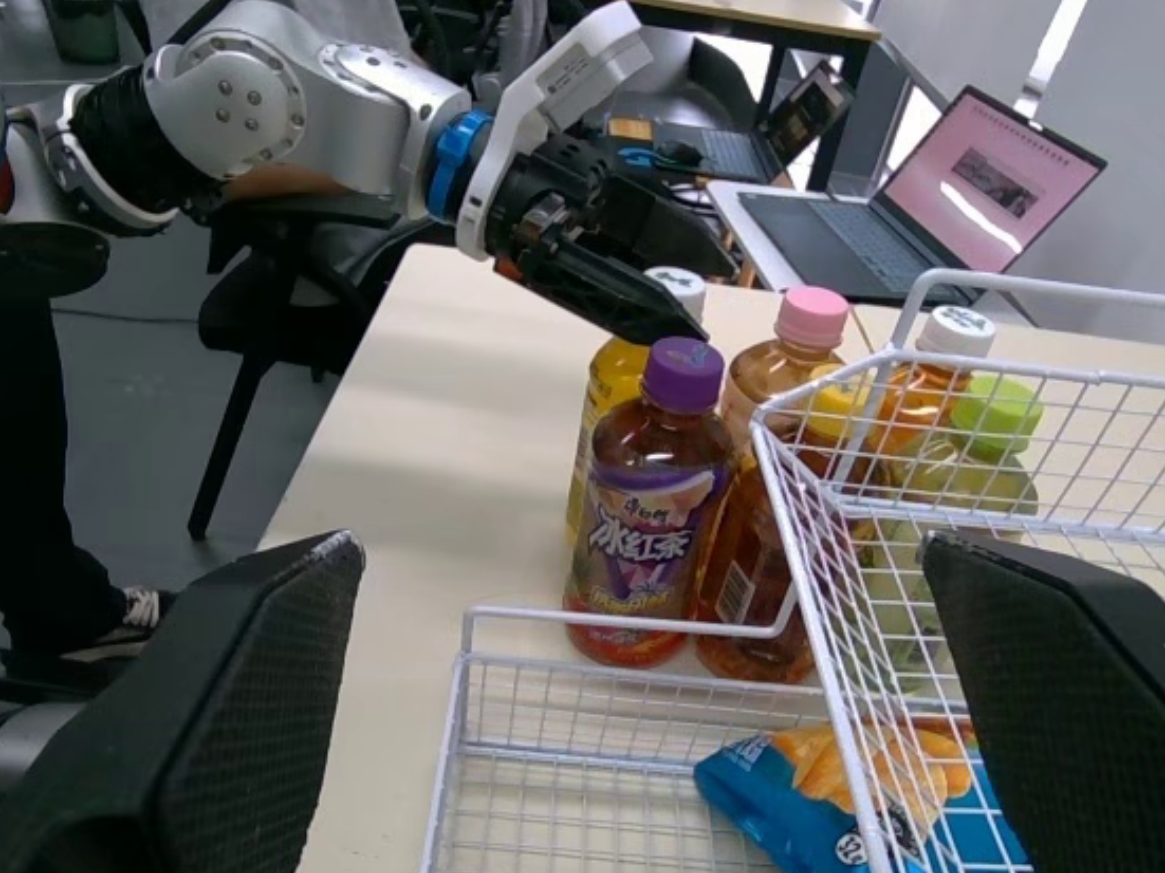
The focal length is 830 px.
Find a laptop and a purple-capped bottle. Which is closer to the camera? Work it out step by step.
Laptop: at (988, 178), depth ≈ 106.9 cm
Purple-capped bottle: at (658, 474), depth ≈ 31.1 cm
Depths: 31.1 < 106.9
Closer to the camera: purple-capped bottle
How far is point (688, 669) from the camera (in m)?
0.38
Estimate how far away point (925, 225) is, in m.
1.13
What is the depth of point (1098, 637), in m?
0.07
